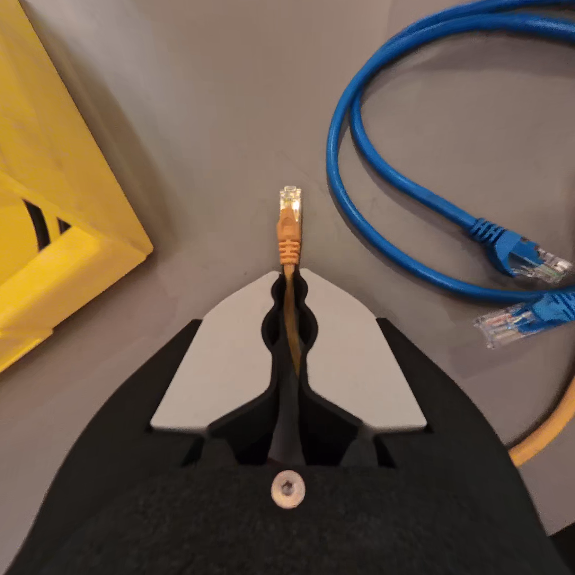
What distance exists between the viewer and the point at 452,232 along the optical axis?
0.134 m

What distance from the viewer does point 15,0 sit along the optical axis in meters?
0.206

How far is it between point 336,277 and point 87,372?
0.501ft

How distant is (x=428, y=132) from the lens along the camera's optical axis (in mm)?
145

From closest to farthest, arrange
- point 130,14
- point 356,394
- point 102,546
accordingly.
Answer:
point 102,546 < point 356,394 < point 130,14

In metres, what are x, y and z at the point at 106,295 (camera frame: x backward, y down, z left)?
(-0.169, 0.006, 0.108)

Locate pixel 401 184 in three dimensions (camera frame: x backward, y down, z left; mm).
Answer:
(-137, -50, -56)

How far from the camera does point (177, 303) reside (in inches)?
6.24

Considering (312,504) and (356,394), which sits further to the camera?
(356,394)

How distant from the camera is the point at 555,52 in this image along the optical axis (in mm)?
138

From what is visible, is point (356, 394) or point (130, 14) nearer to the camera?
point (356, 394)

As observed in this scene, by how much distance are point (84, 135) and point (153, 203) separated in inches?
2.06

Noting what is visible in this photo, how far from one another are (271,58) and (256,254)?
0.121m

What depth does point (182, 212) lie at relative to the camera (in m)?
0.167

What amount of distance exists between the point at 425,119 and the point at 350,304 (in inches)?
4.50

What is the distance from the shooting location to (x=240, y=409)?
65mm

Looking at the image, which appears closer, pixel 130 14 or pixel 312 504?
pixel 312 504

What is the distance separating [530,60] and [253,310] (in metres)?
0.184

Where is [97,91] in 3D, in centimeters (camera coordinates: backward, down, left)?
(-19.6, -13.2, 12.9)

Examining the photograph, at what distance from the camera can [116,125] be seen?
18.8cm

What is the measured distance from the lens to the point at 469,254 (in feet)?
0.429

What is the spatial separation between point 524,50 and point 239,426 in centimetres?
21.4

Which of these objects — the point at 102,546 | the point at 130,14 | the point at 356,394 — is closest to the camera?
the point at 102,546
